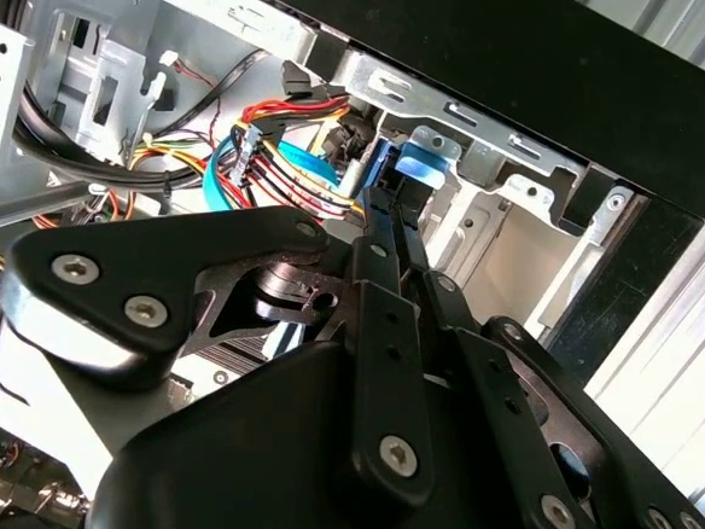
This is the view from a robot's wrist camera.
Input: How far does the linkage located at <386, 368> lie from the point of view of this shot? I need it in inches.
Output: 3.1 inches.
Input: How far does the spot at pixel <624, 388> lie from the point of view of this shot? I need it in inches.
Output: 14.1 inches.
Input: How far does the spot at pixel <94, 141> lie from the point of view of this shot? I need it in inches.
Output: 10.4 inches.
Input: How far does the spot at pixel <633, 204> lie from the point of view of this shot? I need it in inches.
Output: 5.8 inches.
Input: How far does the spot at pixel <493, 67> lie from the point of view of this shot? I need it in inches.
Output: 5.3 inches.
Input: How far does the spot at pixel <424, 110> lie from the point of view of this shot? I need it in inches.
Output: 5.7 inches.
